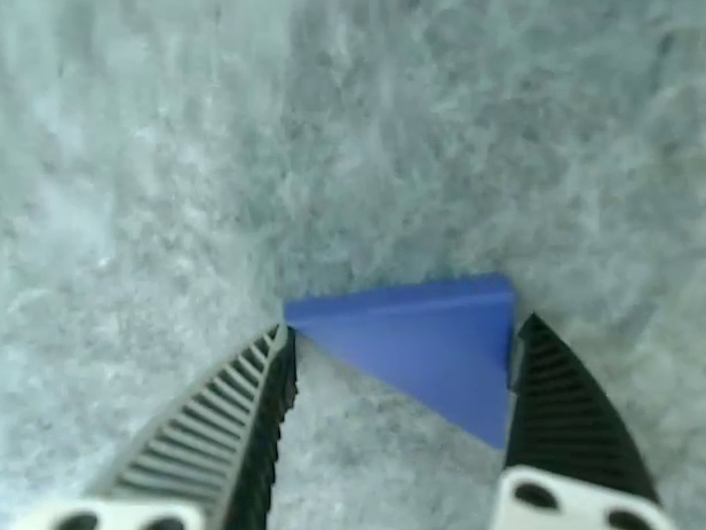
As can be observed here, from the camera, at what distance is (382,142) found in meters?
0.105

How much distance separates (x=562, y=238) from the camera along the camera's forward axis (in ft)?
0.382

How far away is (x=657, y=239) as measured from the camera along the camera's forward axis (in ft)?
0.387

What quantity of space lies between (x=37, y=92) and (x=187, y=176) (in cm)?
3.1

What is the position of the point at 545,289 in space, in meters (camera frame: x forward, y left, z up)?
(0.122, -0.045, -0.006)

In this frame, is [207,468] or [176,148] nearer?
[207,468]

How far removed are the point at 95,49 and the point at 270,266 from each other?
0.054 metres

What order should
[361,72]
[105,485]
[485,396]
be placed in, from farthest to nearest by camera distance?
[485,396], [361,72], [105,485]

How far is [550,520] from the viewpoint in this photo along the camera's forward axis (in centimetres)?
6.9

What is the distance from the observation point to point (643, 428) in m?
0.145

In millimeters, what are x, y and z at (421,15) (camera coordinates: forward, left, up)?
(95, -12, 45)

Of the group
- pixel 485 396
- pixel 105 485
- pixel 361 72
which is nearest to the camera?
pixel 105 485

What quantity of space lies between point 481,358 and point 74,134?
99 millimetres

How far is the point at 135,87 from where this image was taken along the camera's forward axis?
9.9 centimetres

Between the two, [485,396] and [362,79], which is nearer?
[362,79]

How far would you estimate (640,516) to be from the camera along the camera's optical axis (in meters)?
0.071

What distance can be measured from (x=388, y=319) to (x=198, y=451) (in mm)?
49

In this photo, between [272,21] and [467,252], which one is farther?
[467,252]

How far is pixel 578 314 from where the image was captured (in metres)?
0.126

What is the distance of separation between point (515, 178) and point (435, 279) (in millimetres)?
28

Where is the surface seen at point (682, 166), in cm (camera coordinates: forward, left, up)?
(11.0, -6.9, 2.1)

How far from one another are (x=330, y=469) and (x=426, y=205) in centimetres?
8.4

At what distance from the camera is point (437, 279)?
120mm
